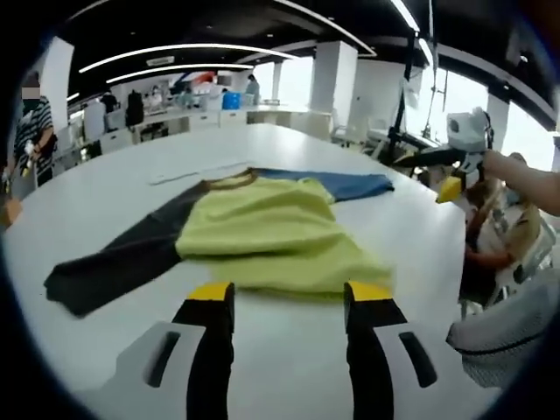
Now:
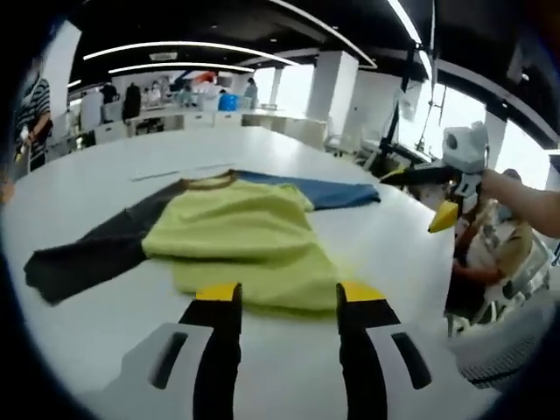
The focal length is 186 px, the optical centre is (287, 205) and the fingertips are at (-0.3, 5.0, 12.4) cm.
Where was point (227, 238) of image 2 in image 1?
[260, 233]
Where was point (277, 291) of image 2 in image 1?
[314, 279]
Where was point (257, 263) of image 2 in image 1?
[292, 255]
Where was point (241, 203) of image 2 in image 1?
[268, 199]
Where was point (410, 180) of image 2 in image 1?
[419, 163]
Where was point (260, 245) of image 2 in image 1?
[292, 238]
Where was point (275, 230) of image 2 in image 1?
[304, 223]
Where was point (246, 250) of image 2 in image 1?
[279, 243]
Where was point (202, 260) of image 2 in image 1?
[238, 256]
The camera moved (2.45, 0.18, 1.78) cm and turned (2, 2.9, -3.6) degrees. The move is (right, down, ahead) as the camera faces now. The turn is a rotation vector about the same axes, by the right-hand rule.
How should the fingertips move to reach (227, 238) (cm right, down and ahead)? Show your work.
In image 1: (260, 233)
Lens distortion: too large to triangulate
Depth ≈ 22.1 cm
Right of the camera ≈ -7.4 cm
Down from the camera ≈ 4.0 cm
From the fingertips = (right, down, depth) - fingertips = (-7.4, 4.0, 22.1) - (-0.3, 5.0, 12.4) = (-7.1, -1.0, 9.7) cm
Would closing now pinch that exact spot? no
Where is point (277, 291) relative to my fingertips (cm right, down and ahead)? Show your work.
In image 1: (314, 279)
Lens distortion: too large to triangulate
Depth ≈ 16.1 cm
Right of the camera ≈ -0.9 cm
Down from the camera ≈ 8.0 cm
From the fingertips = (right, down, depth) - fingertips = (-0.9, 8.0, 16.1) - (-0.3, 5.0, 12.4) = (-0.6, 3.0, 3.7) cm
Would closing now pinch that exact spot? no
